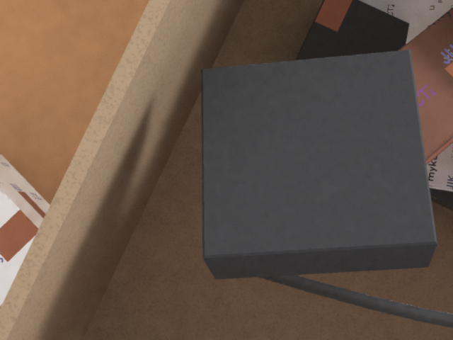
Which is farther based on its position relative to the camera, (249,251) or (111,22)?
(111,22)

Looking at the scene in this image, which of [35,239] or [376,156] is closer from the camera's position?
[35,239]

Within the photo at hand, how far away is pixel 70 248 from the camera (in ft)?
0.924

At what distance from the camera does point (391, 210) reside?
0.856 feet

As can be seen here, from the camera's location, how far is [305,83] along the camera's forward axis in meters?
0.286

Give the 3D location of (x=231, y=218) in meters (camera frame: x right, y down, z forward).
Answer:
(0.002, 0.018, 0.268)

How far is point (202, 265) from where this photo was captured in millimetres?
462

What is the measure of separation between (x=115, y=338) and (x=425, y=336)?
0.191m

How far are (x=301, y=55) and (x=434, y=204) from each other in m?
0.128

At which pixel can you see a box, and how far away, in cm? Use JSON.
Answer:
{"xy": [314, 168], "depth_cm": 27.1}

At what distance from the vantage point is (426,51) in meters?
0.329

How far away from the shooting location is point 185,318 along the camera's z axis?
0.460m

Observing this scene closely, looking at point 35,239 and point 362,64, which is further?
point 362,64

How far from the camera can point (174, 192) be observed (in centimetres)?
46.5

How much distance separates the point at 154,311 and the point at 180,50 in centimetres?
19.8

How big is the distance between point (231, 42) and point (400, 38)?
0.350 feet

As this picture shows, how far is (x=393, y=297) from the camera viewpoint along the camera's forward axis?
1.511 ft

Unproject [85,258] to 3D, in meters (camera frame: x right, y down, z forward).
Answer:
(-0.062, 0.039, 0.326)
